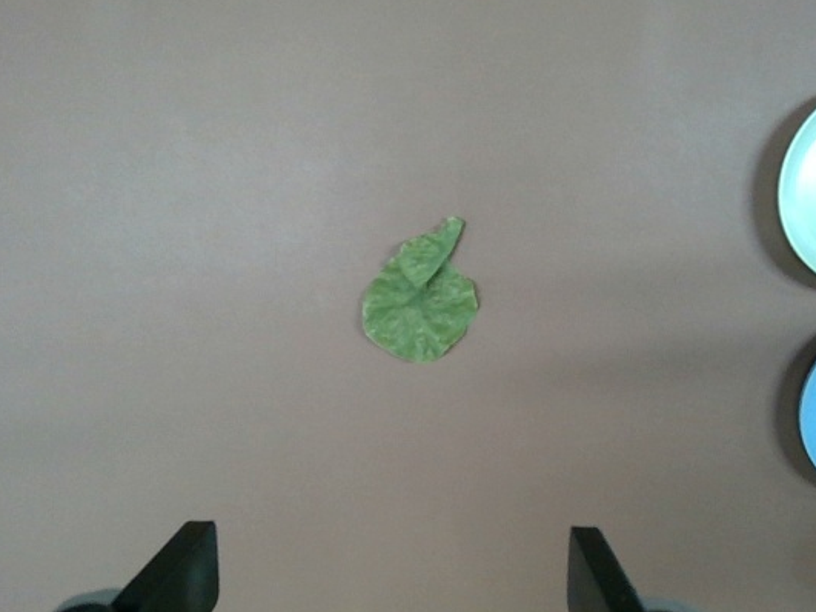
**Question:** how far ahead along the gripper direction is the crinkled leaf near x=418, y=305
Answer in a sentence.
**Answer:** In the pointing direction, the distance still to close between the jaws and the crinkled leaf near x=418, y=305 is 44.1 centimetres.

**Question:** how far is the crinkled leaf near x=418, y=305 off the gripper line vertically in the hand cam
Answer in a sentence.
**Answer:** According to the wrist camera, the crinkled leaf near x=418, y=305 sits relative to the claw's center line at 5.0 centimetres up.

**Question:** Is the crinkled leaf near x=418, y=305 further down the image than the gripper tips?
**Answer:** No.

